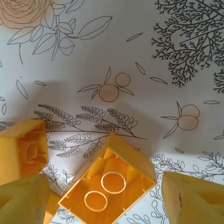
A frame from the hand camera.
Q: How far left/right, up/down and in/out from the fingertips is the upturned yellow brick at <108, 184>, in metres?
A: 0.002 meters to the right, 0.006 meters down and 0.003 meters forward
